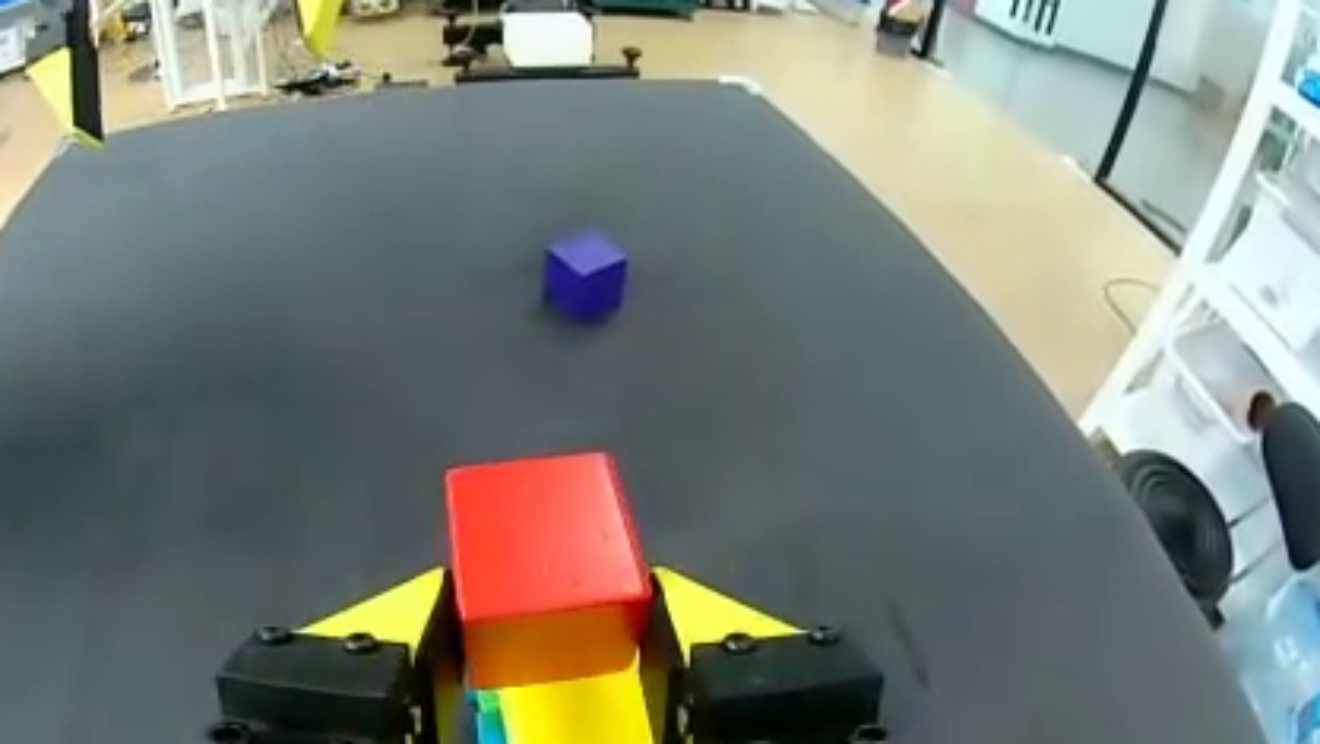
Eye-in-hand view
> Tell me how wide the purple cube is. Roughly is fine.
40 mm
> What distance separates the purple cube from the camera? Roughly is fine.
326 mm
